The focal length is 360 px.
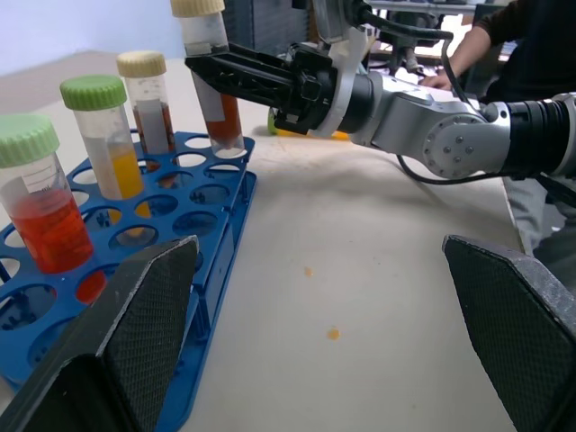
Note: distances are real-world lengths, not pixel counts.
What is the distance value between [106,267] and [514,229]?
1.006 feet

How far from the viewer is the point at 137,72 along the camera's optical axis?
0.257 meters

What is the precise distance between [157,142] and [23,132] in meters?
0.147

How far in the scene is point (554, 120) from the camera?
0.273 metres

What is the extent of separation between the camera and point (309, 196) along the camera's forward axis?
32.9cm

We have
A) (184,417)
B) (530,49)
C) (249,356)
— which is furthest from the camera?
(530,49)

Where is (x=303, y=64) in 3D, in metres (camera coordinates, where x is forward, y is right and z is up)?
(0.261, 0.011, 0.112)

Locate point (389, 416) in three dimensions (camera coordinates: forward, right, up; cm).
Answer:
(17.1, 4.9, -9.8)

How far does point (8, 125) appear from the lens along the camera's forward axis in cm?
15.4

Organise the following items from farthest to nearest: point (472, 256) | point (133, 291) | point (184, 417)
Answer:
point (184, 417) > point (472, 256) > point (133, 291)

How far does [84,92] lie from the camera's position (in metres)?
0.197

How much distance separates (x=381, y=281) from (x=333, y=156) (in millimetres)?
191

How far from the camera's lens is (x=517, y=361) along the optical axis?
0.232 ft

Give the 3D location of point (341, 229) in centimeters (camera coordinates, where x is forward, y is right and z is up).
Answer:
(29.0, 4.3, -1.2)

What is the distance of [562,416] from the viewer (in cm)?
6.2

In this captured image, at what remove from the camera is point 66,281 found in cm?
18.1

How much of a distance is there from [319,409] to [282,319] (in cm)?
5.8

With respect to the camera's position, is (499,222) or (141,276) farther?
(499,222)

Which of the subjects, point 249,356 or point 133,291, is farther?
point 249,356

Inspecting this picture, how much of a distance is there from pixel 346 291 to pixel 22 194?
188 mm

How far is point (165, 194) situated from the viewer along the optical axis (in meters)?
0.250

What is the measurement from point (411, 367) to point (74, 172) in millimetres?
275

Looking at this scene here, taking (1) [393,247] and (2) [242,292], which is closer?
(2) [242,292]
